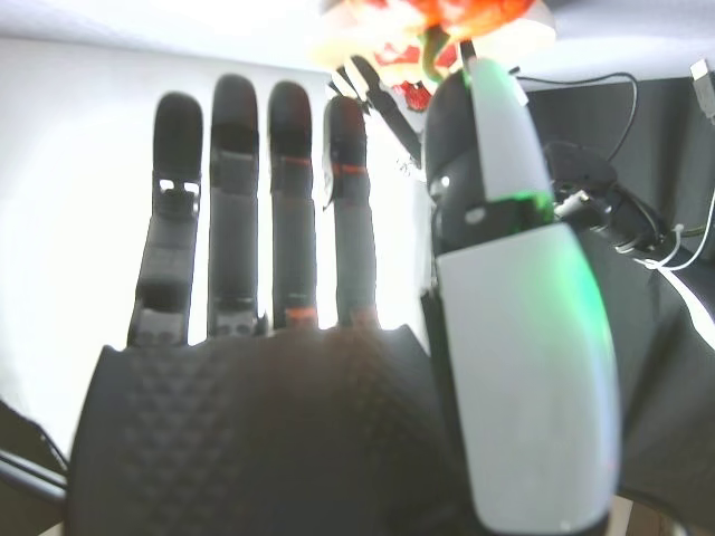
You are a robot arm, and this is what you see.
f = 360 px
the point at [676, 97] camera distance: 0.583 metres.
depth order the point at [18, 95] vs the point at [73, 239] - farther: The point at [73, 239].
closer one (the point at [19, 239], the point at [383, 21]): The point at [383, 21].
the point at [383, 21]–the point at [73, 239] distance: 0.309 metres.
